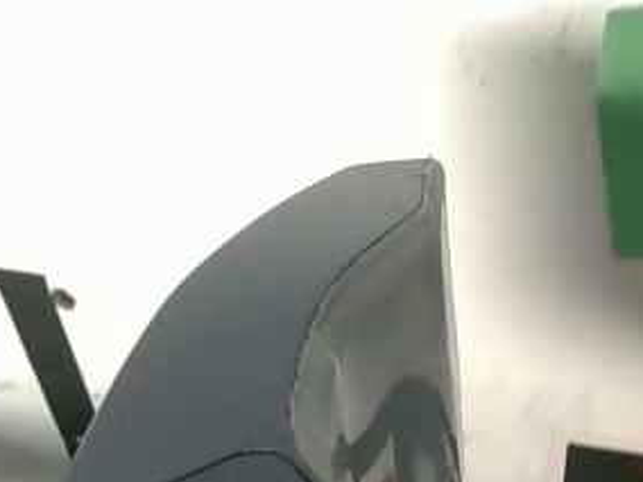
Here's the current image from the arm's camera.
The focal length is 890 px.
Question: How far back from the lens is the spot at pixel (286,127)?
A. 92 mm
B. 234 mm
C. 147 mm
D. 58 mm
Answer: B.

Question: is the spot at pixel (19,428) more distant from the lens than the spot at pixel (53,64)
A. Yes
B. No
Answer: A.

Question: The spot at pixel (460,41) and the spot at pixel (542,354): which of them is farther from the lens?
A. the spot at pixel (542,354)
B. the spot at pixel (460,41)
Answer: A.

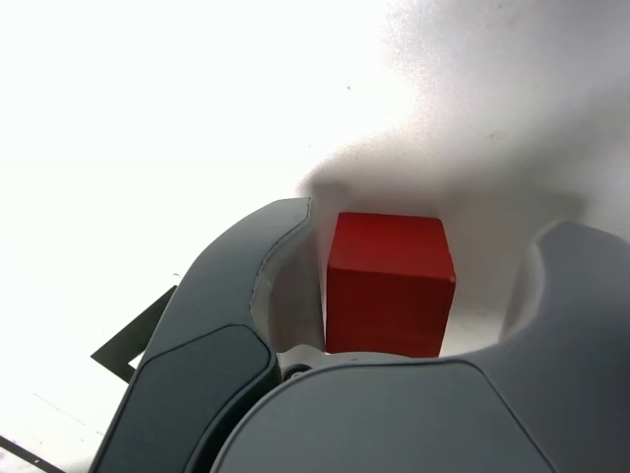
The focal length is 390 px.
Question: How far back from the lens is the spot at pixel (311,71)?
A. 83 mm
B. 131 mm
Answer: B.

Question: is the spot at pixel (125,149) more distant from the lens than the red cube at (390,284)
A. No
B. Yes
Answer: B.

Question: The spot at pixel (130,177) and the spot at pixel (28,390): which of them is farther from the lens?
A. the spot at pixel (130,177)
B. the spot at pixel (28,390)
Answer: B.

